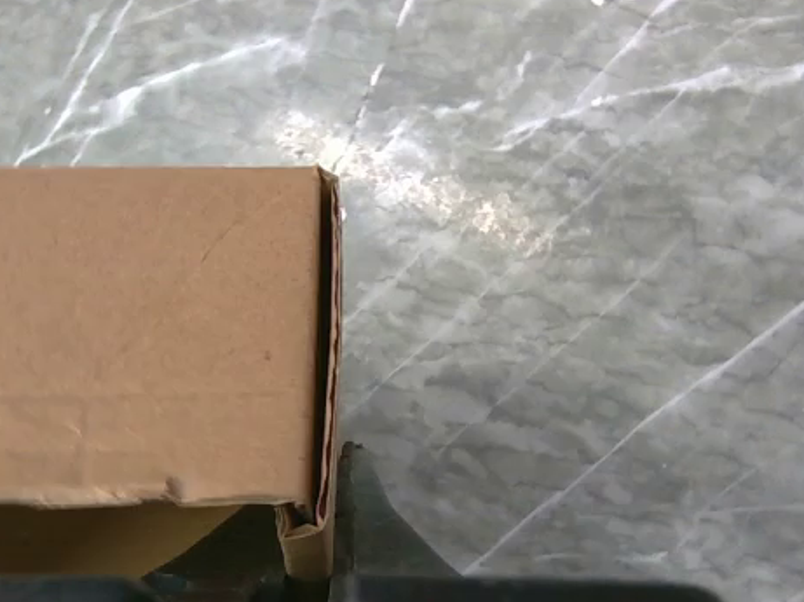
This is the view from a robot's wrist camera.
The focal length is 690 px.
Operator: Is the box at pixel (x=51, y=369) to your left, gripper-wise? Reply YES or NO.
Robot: YES
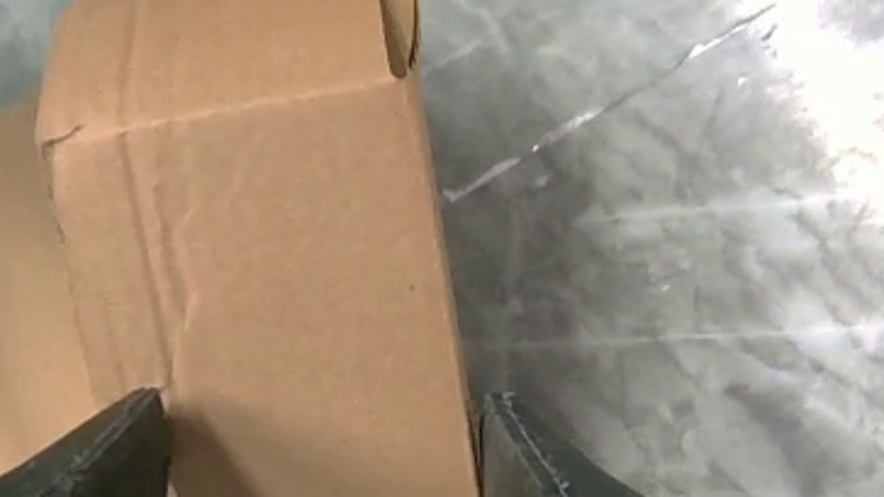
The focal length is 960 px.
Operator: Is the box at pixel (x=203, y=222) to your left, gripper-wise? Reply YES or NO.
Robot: YES
